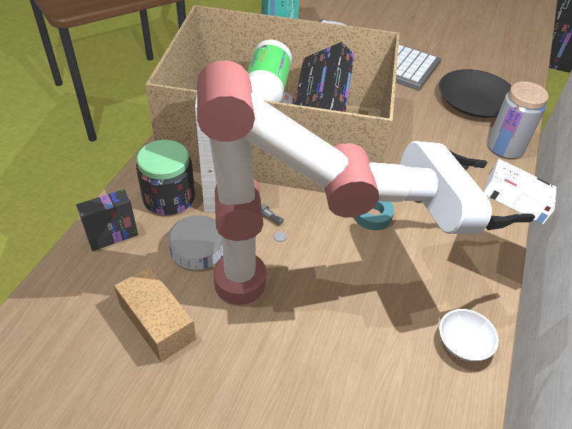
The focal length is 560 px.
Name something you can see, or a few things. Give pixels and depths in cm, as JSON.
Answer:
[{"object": "bowl", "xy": [468, 335], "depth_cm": 77.9}, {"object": "box", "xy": [156, 313], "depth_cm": 72.8}, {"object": "jar", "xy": [165, 176], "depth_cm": 84.6}]

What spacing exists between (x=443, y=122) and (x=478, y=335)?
484mm

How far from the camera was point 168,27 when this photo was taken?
2.514m

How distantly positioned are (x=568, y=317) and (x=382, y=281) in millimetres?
388

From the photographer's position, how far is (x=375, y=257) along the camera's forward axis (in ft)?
2.858

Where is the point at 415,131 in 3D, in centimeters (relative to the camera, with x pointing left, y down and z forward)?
(-25.0, -16.2, 108.6)

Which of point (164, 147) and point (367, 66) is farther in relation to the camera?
point (367, 66)

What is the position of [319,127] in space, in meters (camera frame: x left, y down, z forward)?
(-0.052, -0.134, 0.861)

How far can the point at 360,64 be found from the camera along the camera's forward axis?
1.058 m

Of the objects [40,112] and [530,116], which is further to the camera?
[40,112]

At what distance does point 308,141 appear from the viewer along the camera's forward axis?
59.4 centimetres

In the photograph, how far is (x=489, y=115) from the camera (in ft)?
3.546

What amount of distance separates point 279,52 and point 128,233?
1.302 feet

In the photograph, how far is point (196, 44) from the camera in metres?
1.078

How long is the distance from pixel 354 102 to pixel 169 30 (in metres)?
1.638

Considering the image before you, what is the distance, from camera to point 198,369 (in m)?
0.731

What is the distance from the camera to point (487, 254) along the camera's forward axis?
0.885 meters

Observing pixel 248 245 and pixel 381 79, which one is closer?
pixel 248 245
